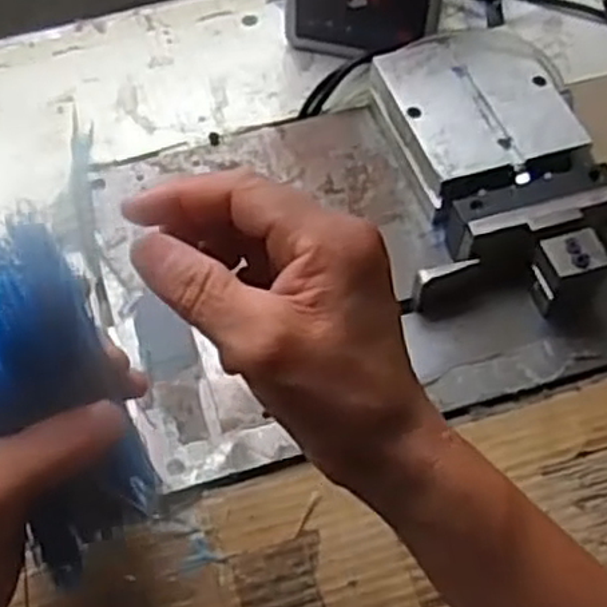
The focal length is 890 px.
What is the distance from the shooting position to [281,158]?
57.4 cm

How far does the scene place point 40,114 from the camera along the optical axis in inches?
24.15

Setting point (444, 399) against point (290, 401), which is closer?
point (290, 401)

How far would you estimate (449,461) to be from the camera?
0.324 metres

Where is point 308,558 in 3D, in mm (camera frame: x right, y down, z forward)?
(1, 126, 441)

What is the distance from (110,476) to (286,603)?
11.8cm

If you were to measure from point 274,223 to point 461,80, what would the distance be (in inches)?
11.30

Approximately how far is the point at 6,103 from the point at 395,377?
0.423 meters

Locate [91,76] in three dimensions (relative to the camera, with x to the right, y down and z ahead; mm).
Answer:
(-154, -164, 633)

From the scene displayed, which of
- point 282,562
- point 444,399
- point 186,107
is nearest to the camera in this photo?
point 282,562

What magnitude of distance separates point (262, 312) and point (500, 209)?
23.7 cm

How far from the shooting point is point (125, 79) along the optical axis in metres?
0.631

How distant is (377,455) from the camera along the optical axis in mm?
316

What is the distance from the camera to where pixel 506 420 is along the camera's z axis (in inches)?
18.98

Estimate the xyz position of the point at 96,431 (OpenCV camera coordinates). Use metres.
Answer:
(-0.085, 0.052, 0.357)

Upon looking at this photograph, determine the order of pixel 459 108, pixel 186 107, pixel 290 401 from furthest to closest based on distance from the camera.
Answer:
pixel 186 107 → pixel 459 108 → pixel 290 401

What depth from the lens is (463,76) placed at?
56.6 cm

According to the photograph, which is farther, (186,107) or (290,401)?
(186,107)

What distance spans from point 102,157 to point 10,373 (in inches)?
11.37

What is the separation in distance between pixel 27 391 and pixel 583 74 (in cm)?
47.8

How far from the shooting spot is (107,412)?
1.192 ft

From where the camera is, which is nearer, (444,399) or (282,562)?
(282,562)

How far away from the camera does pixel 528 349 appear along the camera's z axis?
0.502 metres
